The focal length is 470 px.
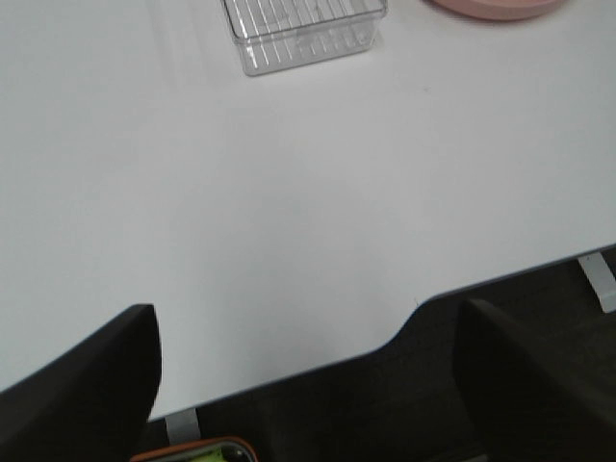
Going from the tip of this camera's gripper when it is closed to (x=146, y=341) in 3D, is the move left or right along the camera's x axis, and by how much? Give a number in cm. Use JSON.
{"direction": "left", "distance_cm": 3.7}

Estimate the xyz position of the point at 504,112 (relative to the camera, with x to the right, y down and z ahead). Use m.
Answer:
(0.174, -0.086, 0.419)

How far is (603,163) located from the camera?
401 mm

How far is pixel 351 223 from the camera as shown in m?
0.370

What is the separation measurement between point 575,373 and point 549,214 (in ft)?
1.087

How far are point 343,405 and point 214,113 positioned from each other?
802 mm

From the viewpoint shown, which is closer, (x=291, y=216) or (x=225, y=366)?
(x=225, y=366)

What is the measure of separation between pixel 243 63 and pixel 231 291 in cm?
19.8

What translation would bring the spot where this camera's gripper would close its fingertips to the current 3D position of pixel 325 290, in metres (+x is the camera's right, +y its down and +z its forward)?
(0.014, 0.027, 0.227)

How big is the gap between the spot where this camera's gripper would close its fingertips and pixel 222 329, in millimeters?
226

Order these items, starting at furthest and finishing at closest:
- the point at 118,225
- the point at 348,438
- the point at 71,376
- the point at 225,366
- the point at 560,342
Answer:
the point at 560,342 → the point at 348,438 → the point at 118,225 → the point at 225,366 → the point at 71,376

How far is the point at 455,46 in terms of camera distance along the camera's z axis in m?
0.448

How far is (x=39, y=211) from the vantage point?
0.365 metres

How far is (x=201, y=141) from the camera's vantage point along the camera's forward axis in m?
0.396

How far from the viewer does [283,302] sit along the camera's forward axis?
342 mm

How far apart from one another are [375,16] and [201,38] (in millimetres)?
160

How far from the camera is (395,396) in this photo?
1028 mm

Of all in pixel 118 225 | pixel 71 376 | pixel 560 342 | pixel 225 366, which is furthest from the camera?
pixel 560 342

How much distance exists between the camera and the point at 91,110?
0.404 metres

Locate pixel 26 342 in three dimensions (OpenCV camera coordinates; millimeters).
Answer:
(-190, 90, 325)

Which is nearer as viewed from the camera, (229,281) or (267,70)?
(229,281)

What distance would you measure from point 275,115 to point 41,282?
221 mm

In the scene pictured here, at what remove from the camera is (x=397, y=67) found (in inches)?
17.15

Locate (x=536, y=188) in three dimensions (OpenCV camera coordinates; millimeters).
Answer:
(187, -18, 389)

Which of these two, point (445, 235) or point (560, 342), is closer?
point (445, 235)

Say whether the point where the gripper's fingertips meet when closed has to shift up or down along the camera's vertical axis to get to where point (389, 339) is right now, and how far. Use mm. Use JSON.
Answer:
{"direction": "down", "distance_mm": 59}

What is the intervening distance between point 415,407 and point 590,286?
0.521 metres
